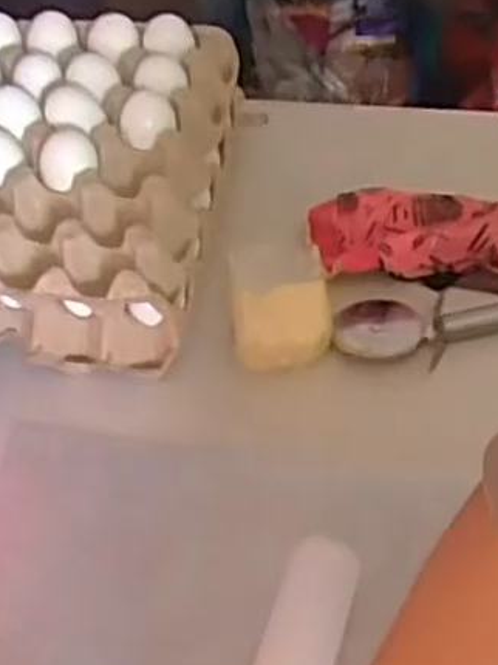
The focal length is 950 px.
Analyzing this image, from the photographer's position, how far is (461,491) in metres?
0.549

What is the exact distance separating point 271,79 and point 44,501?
1212 mm

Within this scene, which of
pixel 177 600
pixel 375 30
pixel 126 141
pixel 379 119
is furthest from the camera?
pixel 375 30

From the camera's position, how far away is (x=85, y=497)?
550 mm

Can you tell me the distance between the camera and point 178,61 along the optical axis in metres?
0.725

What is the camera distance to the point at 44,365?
2.099 ft

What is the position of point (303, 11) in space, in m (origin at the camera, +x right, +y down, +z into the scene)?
(0.094, -0.559, 1.746)

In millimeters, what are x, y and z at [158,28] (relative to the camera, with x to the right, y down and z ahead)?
(-69, -227, 742)

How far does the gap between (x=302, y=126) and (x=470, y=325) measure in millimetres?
272

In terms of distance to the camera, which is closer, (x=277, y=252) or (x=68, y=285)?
(x=68, y=285)

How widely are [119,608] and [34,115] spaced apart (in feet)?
1.209

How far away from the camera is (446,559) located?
0.341 metres

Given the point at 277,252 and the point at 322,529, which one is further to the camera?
the point at 277,252

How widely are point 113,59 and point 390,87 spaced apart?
3.156 ft

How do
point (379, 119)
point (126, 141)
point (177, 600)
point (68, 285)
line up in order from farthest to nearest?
point (379, 119), point (126, 141), point (68, 285), point (177, 600)

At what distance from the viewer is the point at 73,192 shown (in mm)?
652

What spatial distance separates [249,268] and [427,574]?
15.03 inches

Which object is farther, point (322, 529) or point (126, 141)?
point (126, 141)

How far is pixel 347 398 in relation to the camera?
2.011 ft

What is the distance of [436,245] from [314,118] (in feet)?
0.676

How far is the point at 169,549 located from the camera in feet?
1.768

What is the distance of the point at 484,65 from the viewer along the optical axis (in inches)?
54.78

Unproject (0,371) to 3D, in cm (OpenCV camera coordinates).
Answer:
(-17.1, 2.7, 64.6)
